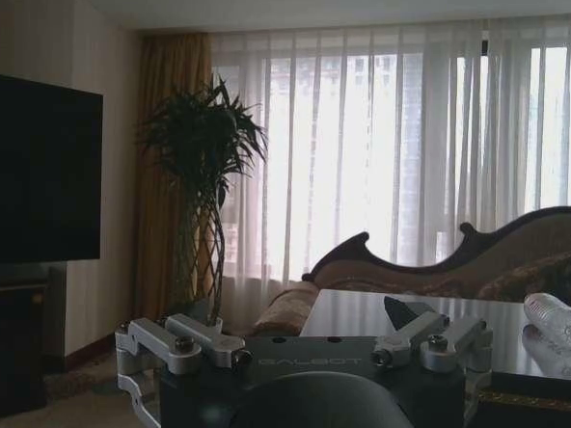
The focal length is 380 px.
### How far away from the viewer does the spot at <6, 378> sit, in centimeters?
167.6 cm

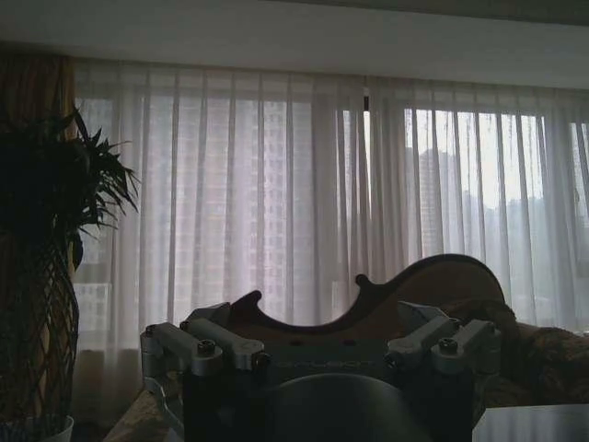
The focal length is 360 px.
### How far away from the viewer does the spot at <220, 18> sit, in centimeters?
171.5 cm

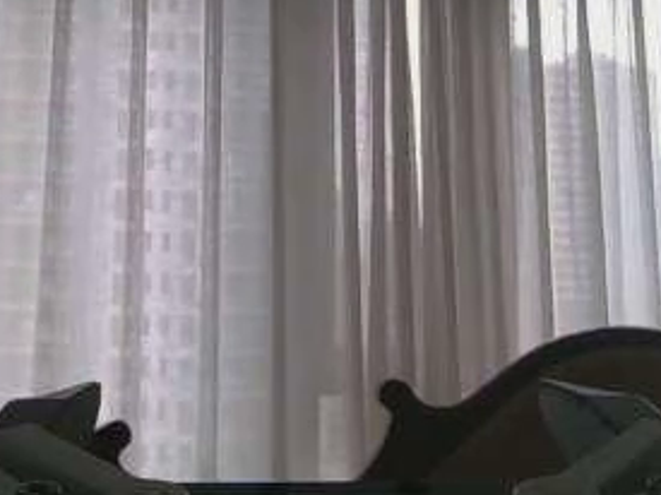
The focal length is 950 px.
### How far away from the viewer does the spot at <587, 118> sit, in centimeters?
265.4 cm

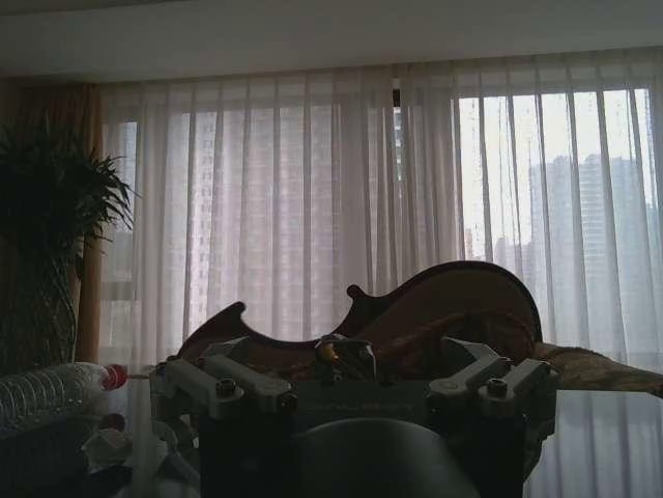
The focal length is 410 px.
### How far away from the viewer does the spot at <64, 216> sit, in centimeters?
184.9 cm

